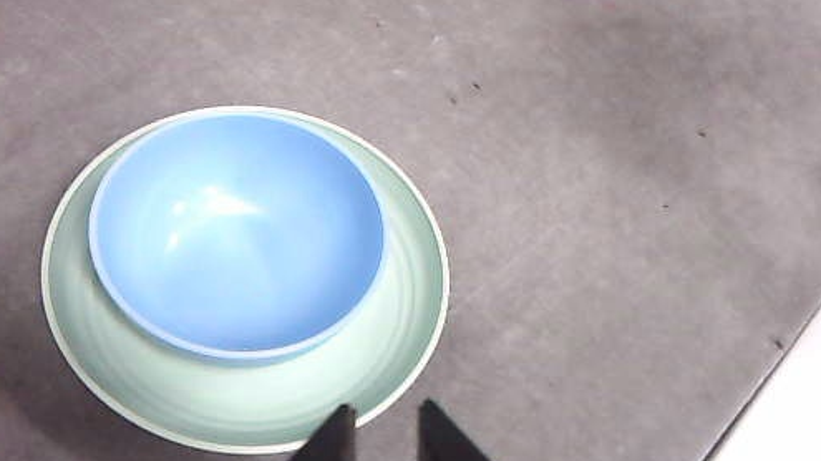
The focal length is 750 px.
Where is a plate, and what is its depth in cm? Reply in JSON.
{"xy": [204, 405], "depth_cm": 34.4}
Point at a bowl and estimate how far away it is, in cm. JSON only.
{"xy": [238, 226], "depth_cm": 41.7}
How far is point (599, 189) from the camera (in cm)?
48.6
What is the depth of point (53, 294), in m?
0.350
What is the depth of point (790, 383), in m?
0.437
